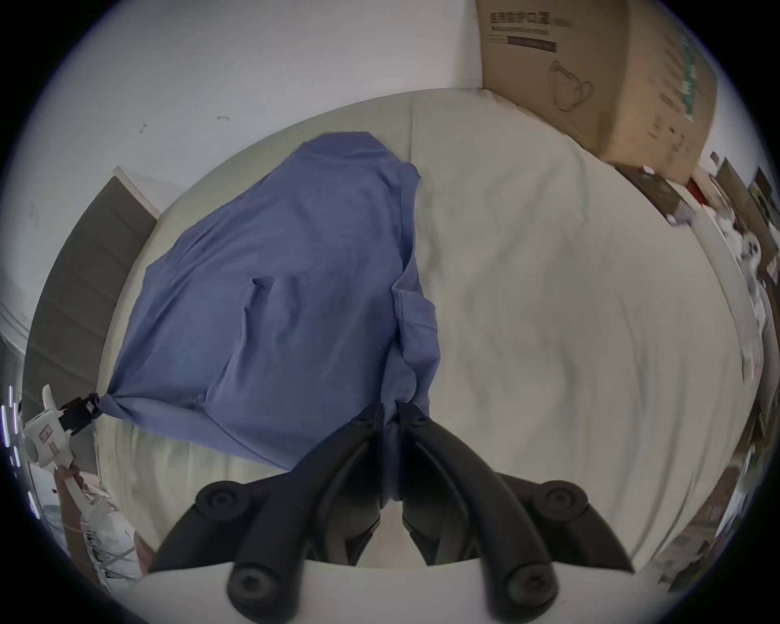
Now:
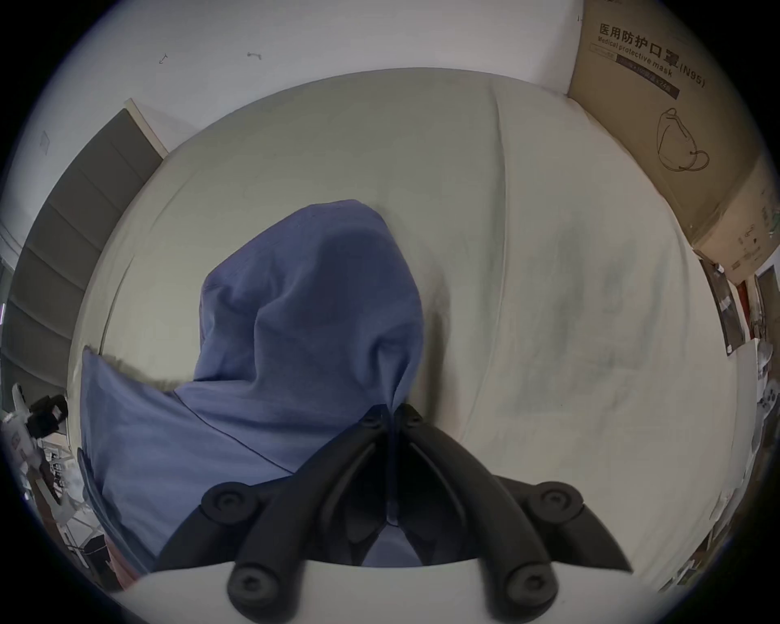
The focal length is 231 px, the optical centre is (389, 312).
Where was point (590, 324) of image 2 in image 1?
[467, 209]
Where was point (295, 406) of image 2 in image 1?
[300, 283]
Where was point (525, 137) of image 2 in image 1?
[427, 132]
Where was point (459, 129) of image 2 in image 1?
[380, 142]
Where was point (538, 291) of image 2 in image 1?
[426, 203]
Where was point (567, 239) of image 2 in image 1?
[448, 176]
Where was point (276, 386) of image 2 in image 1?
[289, 277]
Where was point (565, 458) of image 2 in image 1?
[470, 274]
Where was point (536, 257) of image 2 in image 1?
[425, 190]
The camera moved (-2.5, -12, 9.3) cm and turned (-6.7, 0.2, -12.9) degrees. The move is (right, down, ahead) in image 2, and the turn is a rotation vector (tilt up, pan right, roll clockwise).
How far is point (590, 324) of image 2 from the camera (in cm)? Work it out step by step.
Same point in image 1: (467, 209)
Lens distortion: too large to triangulate
Depth ≈ 11.3 cm
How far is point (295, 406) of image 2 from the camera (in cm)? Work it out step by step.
Same point in image 1: (300, 283)
Lens distortion: too large to triangulate
Depth ≈ 10.9 cm
